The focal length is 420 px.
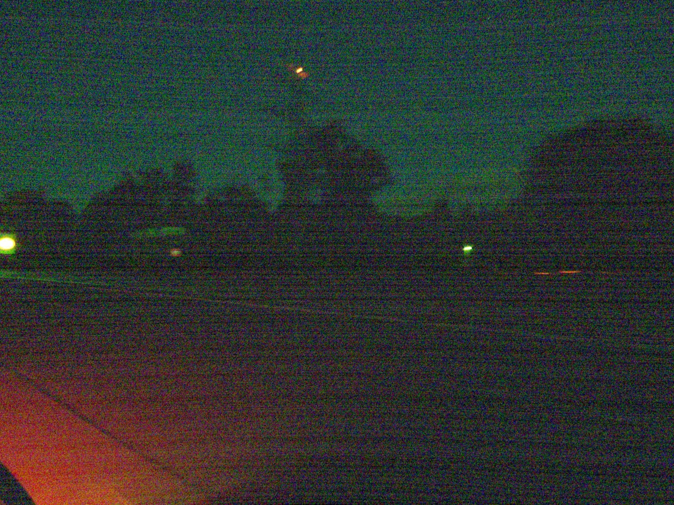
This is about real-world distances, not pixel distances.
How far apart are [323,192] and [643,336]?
69.7 meters

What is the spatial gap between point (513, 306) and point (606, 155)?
5315 centimetres

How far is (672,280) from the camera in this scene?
304 inches

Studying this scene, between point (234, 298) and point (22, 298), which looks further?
point (22, 298)

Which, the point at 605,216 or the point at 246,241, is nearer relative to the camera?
the point at 605,216

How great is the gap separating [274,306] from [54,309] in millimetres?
6711

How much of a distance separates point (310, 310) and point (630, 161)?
54.3 m

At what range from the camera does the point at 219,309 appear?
12098mm

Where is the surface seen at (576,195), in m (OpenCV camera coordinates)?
(28.73, -6.73, 51.76)

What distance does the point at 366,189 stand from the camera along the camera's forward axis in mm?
75089

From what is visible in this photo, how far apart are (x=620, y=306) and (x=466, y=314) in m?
2.82

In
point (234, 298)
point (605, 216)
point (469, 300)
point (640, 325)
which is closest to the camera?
point (640, 325)

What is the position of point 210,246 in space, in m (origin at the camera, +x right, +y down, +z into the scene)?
(-21.62, -1.02, 71.09)

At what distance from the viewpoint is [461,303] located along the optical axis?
32.0ft

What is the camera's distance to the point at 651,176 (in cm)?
4966

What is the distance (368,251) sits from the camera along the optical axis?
237 ft

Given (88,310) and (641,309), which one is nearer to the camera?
(641,309)

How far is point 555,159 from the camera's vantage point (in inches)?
2097

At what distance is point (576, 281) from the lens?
8567 millimetres

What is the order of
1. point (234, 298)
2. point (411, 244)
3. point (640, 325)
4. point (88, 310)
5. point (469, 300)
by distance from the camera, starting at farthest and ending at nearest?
point (411, 244) → point (234, 298) → point (88, 310) → point (469, 300) → point (640, 325)

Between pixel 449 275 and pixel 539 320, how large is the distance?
238 centimetres

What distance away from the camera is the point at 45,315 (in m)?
11.1

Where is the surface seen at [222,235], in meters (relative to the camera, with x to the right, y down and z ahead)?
(-21.60, -3.24, 78.31)
